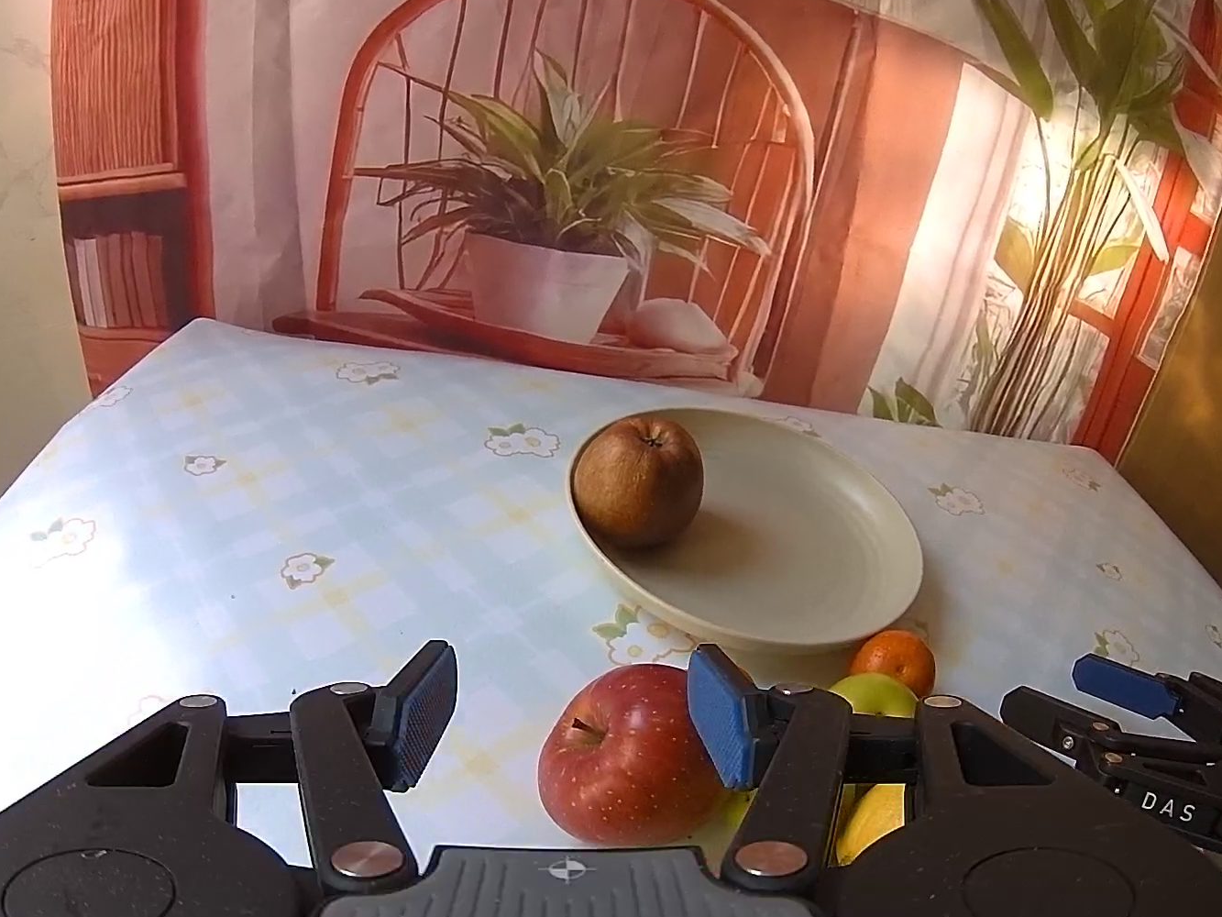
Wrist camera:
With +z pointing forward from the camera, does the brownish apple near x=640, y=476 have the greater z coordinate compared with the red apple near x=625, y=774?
yes
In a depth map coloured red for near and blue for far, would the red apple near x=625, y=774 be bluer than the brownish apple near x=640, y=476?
no
